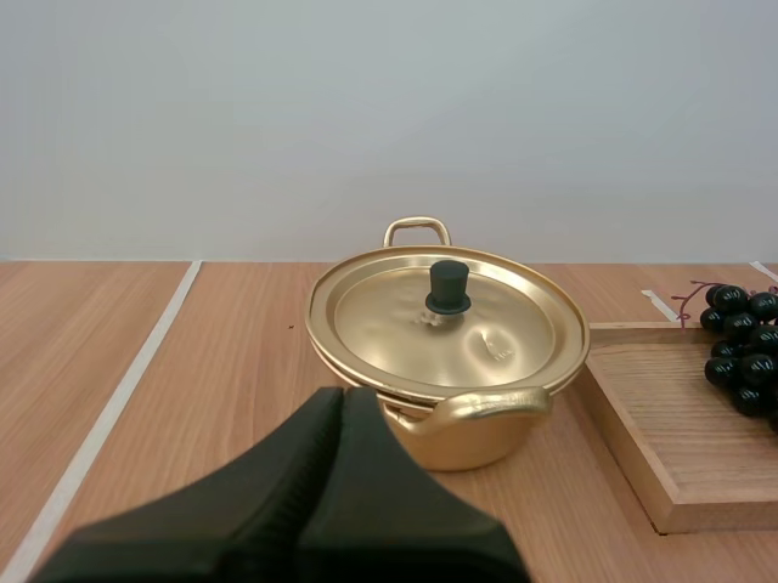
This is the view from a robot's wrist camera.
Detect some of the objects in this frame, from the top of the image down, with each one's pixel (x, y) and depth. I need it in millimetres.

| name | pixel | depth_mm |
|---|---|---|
| gold pot lid | [419, 324] | 269 |
| black grape bunch | [743, 363] | 303 |
| wooden tray | [693, 462] | 274 |

